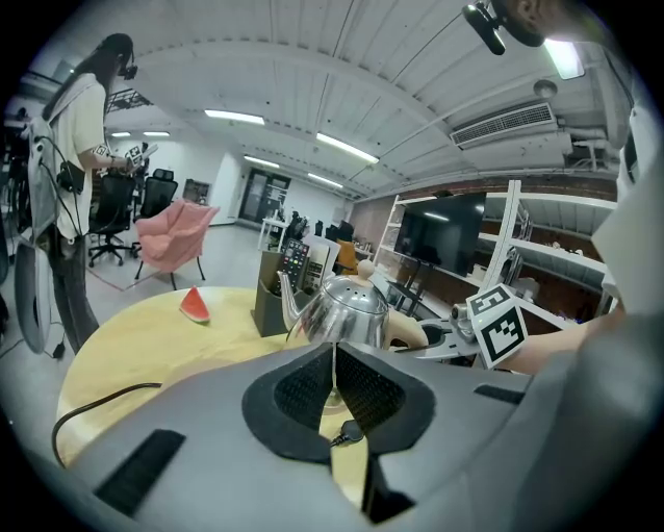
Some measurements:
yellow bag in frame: No
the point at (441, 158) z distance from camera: 2.11 meters
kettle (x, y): (349, 312)
